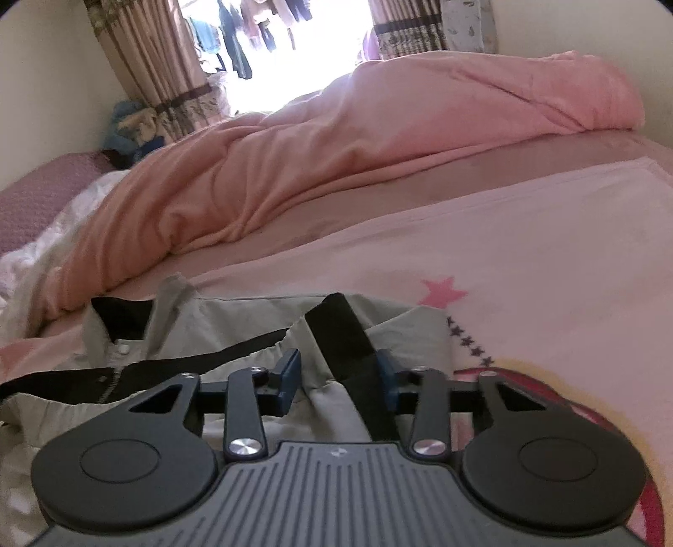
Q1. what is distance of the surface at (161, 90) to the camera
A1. ~1.534 meters.

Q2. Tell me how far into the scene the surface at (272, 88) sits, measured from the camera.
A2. ~2.319 meters.

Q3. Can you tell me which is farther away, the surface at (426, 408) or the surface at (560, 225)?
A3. The surface at (560, 225).

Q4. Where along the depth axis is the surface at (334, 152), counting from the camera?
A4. ~0.427 meters.

